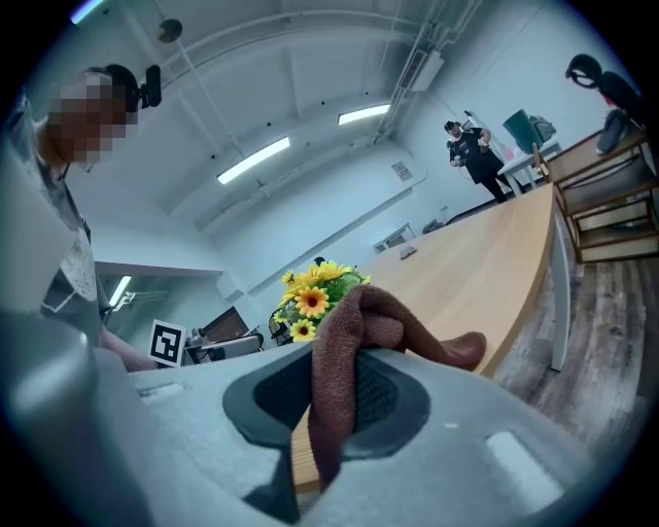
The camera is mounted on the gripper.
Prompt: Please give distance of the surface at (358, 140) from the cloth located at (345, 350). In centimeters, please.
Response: 442.9 centimeters

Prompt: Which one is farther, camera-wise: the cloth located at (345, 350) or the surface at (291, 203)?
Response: the surface at (291, 203)

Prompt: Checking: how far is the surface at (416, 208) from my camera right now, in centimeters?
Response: 373.3 centimeters

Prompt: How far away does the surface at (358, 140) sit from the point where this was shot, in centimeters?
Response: 319.1 centimeters

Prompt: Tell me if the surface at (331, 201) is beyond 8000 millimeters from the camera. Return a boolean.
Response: false

